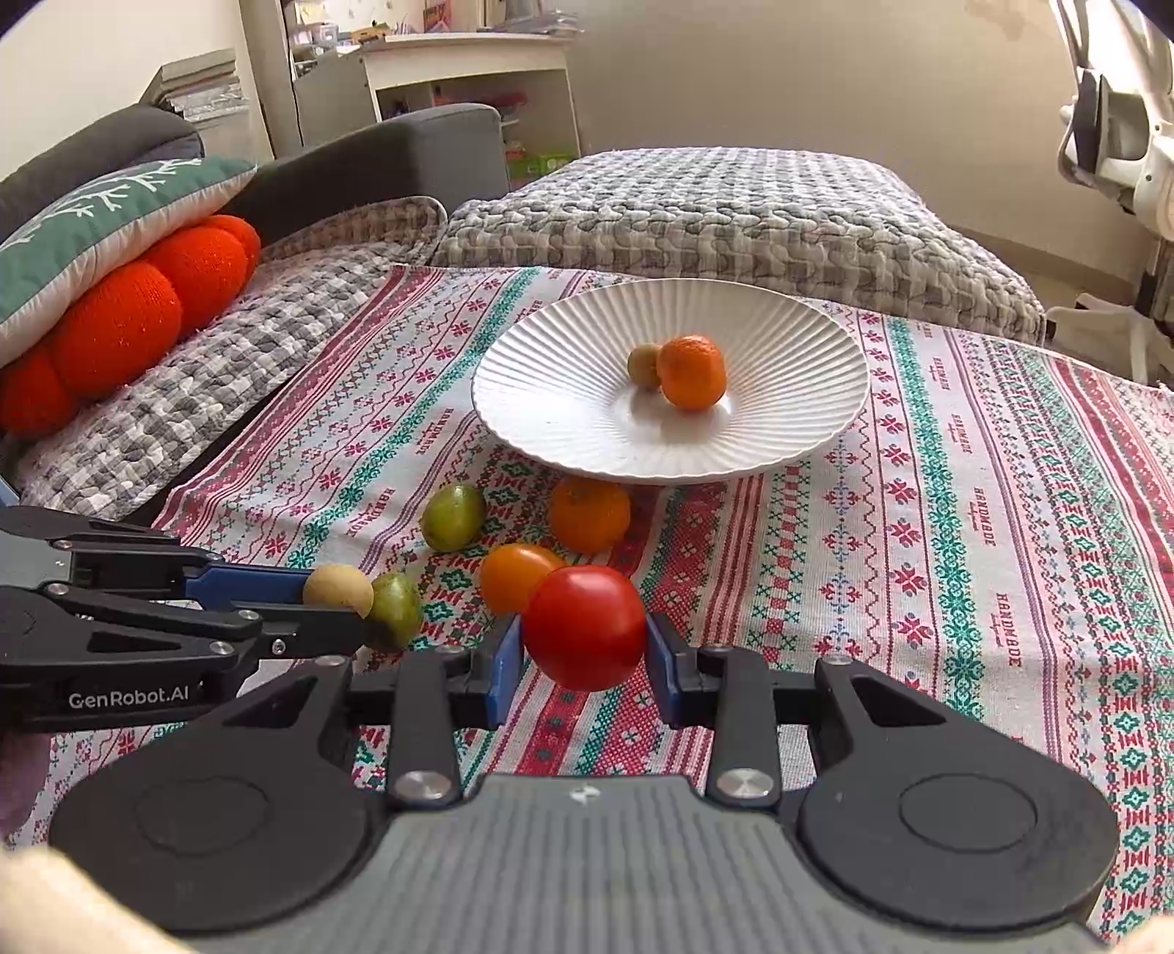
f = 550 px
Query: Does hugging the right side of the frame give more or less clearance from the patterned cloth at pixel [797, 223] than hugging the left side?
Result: less
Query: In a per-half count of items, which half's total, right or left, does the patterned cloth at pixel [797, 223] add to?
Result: right
